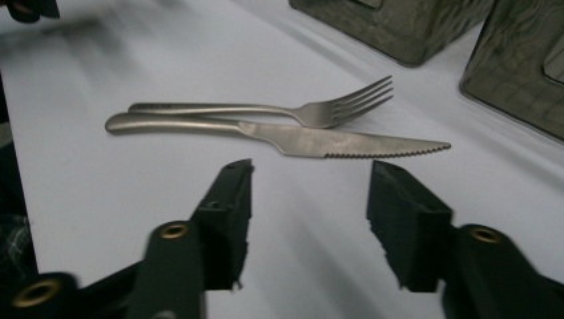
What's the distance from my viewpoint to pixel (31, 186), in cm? Approximately 19.6 cm.
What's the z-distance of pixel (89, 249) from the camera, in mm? It's about 162 mm away.
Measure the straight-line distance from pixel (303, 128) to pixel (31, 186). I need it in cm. ~19.0 cm
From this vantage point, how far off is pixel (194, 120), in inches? I'd say 8.0 in.
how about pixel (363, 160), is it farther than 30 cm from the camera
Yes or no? No.
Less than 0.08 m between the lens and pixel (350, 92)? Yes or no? No.
